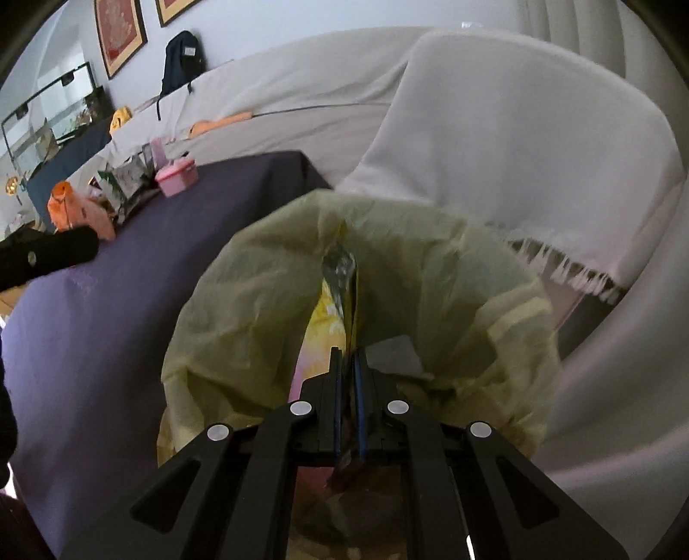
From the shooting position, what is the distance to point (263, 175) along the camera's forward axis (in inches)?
10.87

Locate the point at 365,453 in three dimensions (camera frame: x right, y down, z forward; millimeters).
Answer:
(6, 45, 63)

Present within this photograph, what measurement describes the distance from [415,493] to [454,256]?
5.46 inches

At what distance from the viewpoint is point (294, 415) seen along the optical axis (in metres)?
0.072

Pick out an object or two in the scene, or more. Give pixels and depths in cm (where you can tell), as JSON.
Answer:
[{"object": "yellow wrapper", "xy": [340, 276]}, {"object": "liner-draped bin", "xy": [259, 302], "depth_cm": 15.2}]

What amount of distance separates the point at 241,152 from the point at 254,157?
0.189 metres

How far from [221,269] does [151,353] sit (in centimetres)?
7.7

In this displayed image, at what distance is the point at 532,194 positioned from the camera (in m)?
0.195

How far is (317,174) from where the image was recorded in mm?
329

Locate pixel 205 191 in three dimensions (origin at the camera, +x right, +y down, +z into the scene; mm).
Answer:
(-174, -123, 282)

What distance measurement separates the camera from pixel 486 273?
0.143 m

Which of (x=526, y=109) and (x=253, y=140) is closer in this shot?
(x=526, y=109)

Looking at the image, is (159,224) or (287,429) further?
(159,224)

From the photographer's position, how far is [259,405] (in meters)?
0.141

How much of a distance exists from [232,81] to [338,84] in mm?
468

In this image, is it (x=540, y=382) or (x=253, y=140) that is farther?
(x=253, y=140)

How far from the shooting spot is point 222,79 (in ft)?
2.448

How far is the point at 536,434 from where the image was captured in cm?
7.7
